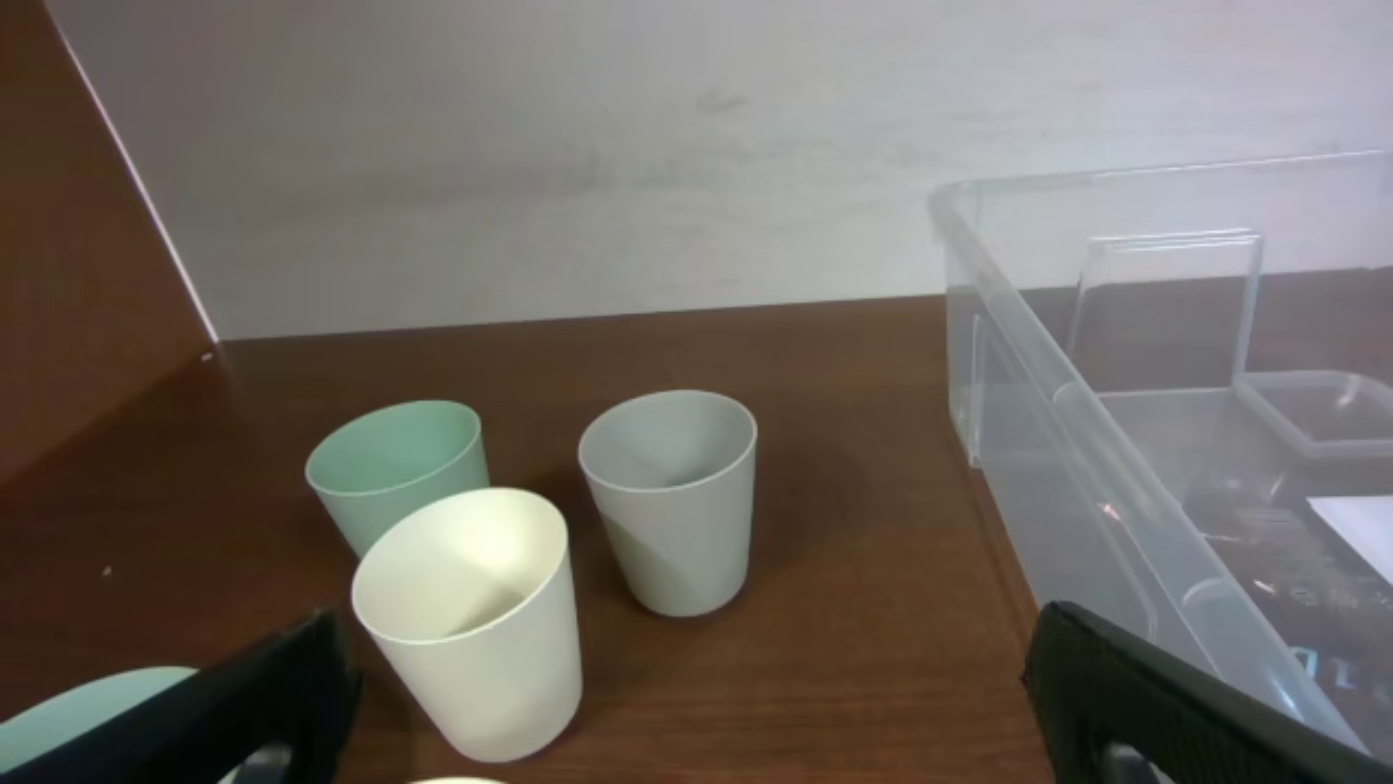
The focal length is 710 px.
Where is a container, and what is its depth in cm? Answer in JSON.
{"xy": [1172, 292], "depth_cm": 40.7}
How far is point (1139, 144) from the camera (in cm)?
53.2
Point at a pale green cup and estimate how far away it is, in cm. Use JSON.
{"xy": [399, 458], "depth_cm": 36.0}
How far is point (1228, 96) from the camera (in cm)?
50.9
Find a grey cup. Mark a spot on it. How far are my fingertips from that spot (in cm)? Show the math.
Where the fingertips would meet: at (690, 644), depth ≈ 9.5 cm
Grey cup: at (669, 443), depth ≈ 34.5 cm
Forward = object depth - fingertip depth = 34.5 - 9.5 = 25.0 cm
Right of the fingertips ≈ -1.3 cm
Down from the fingertips ≈ -1.0 cm
Total distance = √(forward² + right² + down²) = √(25.0² + (-1.3)² + (-1.0)²) = 25.1 cm
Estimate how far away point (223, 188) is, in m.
0.616
